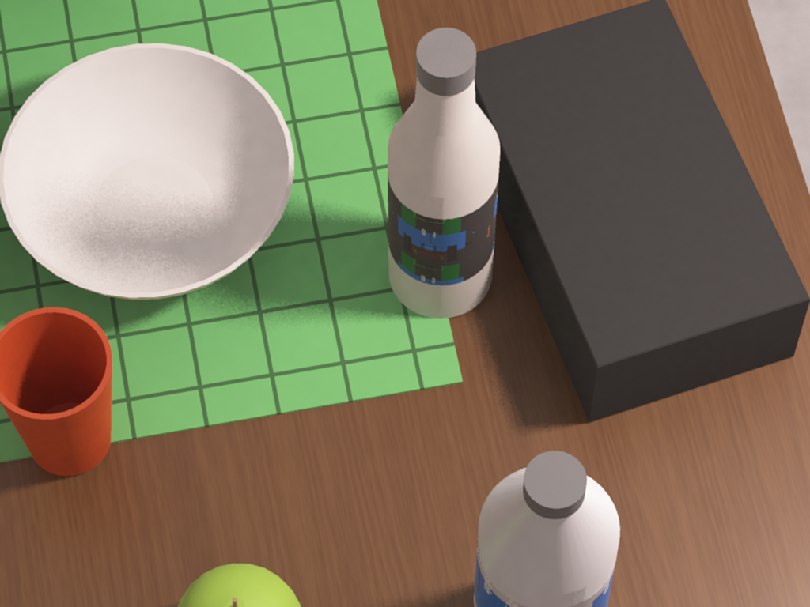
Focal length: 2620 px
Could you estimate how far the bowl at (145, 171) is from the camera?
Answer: 1.54 meters
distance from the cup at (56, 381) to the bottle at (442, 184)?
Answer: 0.25 meters
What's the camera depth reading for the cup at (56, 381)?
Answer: 1.45 meters
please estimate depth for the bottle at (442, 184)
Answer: 1.38 meters
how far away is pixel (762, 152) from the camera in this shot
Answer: 1.56 meters
